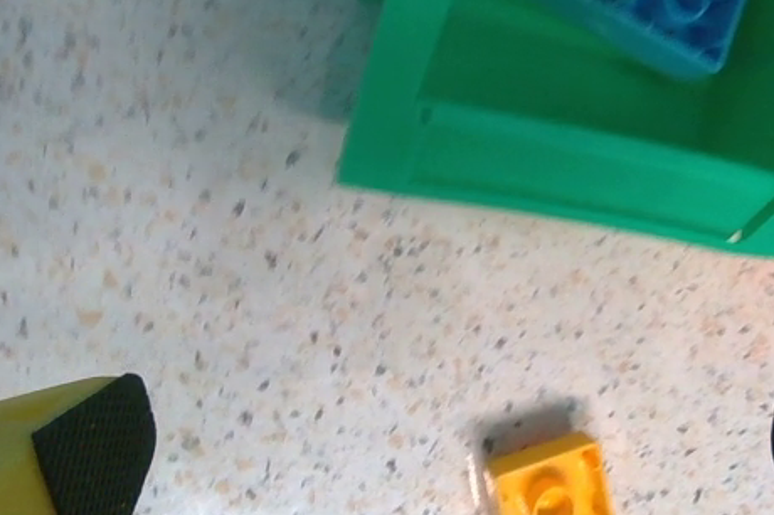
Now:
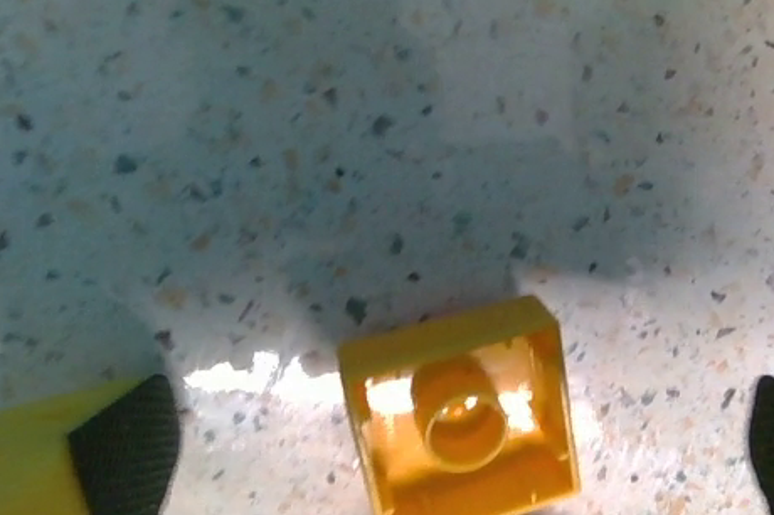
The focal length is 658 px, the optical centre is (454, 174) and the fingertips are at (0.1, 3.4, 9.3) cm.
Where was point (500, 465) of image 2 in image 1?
out of view
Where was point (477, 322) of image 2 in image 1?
[555, 447]
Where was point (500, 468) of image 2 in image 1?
out of view
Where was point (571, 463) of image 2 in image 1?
out of view
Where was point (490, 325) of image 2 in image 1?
[562, 446]
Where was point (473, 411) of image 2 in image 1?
[555, 501]
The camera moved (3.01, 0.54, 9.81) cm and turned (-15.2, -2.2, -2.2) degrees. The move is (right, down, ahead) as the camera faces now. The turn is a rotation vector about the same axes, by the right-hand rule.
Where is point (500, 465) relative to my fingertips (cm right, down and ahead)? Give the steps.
Same point in image 1: out of view, so can't triangulate
Estimated depth ≈ 10.2 cm
Right of the camera = (x - centre x) × depth / focal length = (500 - 454) × 10.2 / 658 = 0.7 cm
Down from the camera = (y - centre y) × depth / focal length = (465 - 174) × 10.2 / 658 = 4.5 cm
From the fingertips = (right, down, depth) - fingertips = (0.7, 4.5, 10.2) - (0.1, 3.4, 9.3) = (0.6, 1.1, 0.9) cm
Between the fingers? maybe
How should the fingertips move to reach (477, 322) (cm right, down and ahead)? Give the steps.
Same point in image 1: (555, 447)
Lens distortion: small
Without the rotation = (555, 447) rotated by (15.2, 2.2, 2.2) degrees = (566, 264)
Parallax in x = 566 - 477 = 89 px
Pixels from centre = 566 - 454 = 112 px
Depth = (focal length × move right - pixels from centre × move ahead) / parallax = (658 × 3.01 - 112 × 9.81) / 89 = (1980.58 - 1098.72) / 89 = 881.86 / 89 = 9.9 cm
Right of the camera = (x - centre x) × depth / focal length = (477 - 454) × 9.9 / 658 = 0.3 cm
Down from the camera = (y - centre y) × depth / focal length = (322 - 174) × 9.9 / 658 = 2.2 cm
From the fingertips = (right, down, depth) - fingertips = (0.3, 2.2, 9.9) - (0.1, 3.4, 9.3) = (0.2, -1.2, 0.6) cm
Between the fingers? maybe
